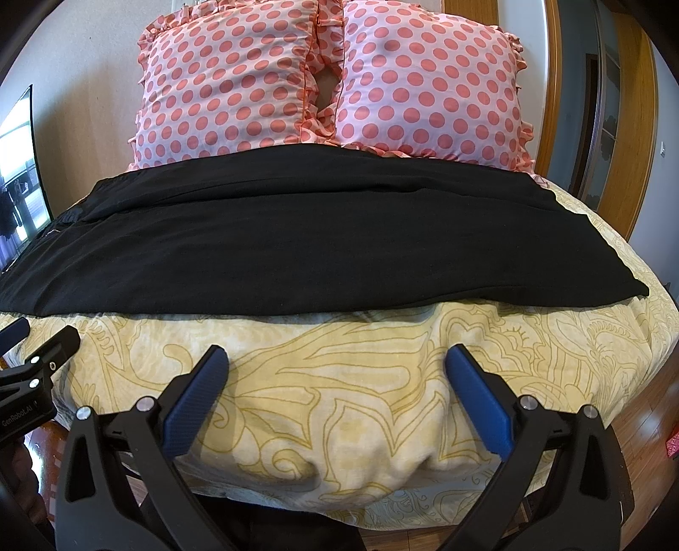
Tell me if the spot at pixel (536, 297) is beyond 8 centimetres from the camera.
Yes

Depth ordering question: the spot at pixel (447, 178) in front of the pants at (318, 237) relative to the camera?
No

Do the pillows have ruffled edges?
Yes

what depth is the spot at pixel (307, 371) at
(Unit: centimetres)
10.9

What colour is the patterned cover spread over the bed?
Pale yellow

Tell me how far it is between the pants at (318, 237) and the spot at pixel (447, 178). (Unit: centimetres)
20.6

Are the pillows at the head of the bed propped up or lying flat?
Propped up

